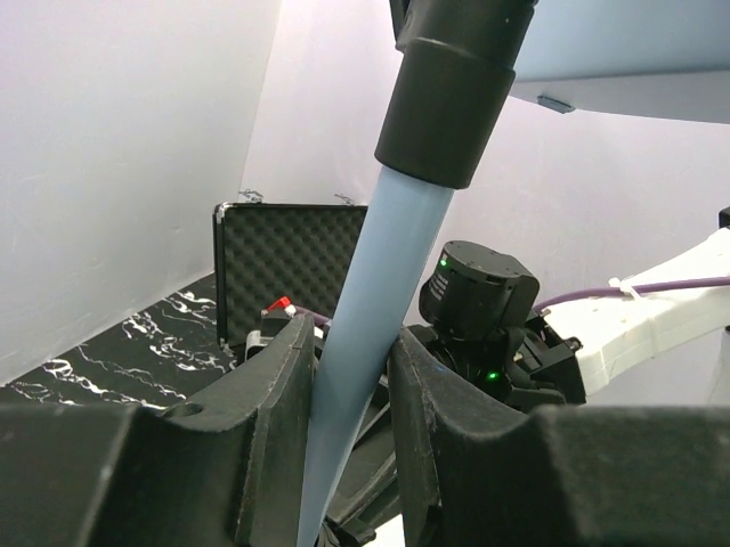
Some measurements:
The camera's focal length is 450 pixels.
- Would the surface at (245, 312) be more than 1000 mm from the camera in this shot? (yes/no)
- no
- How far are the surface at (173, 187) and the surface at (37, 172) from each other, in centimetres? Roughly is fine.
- 23 cm
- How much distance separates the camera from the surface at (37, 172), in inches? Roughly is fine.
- 18 in
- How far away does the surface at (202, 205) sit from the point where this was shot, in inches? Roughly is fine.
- 30 in
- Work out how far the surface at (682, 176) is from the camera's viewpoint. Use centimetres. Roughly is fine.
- 62 cm
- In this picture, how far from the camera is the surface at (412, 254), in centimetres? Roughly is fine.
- 11 cm
